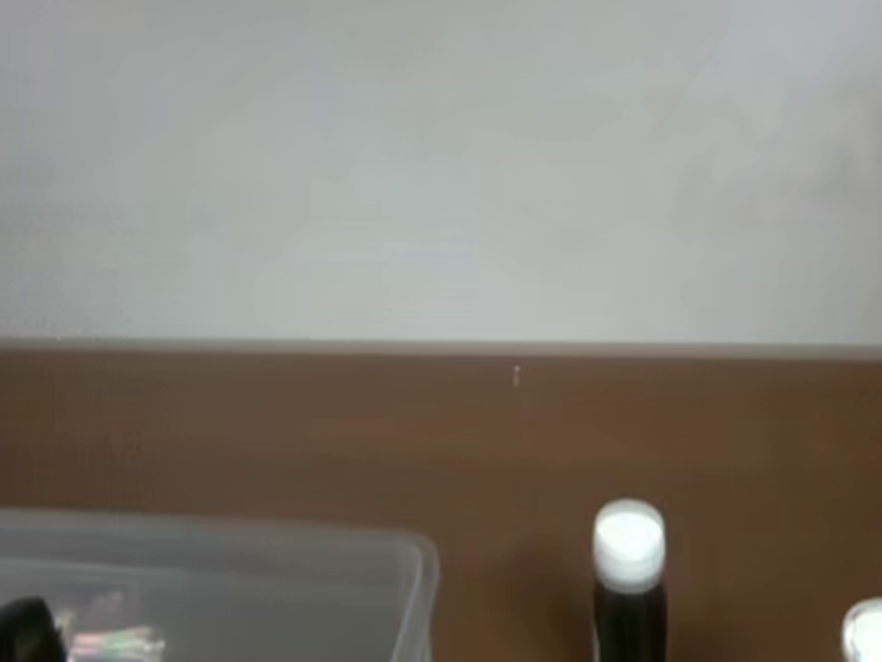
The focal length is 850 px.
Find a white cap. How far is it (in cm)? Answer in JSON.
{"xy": [626, 519], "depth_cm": 36.3}
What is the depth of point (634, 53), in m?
0.580
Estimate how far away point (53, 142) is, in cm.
70.8
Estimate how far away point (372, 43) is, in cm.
61.2
